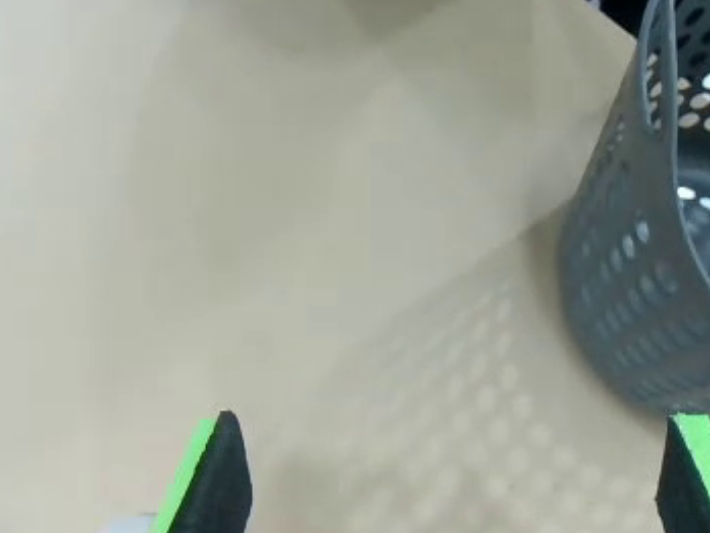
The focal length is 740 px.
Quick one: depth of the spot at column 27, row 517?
It's 393 mm away.
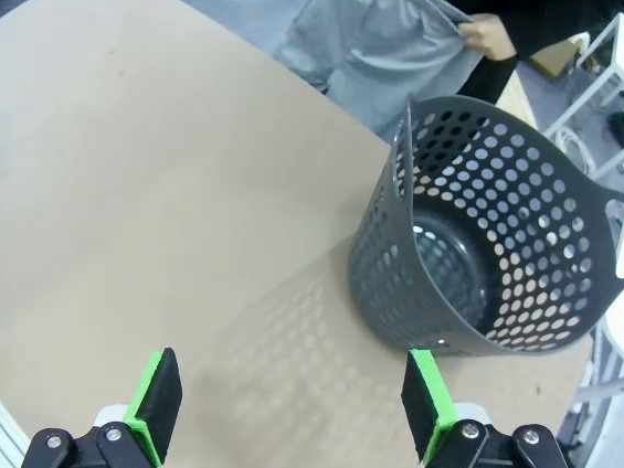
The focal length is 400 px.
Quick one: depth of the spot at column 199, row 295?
It's 418 mm away.
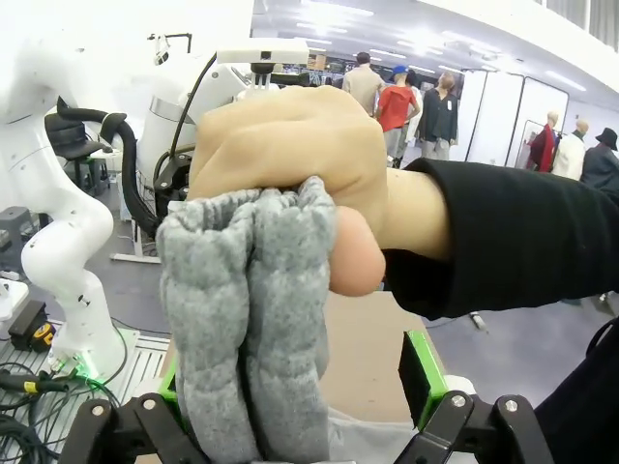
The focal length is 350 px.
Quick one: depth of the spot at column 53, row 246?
It's 511 mm away.
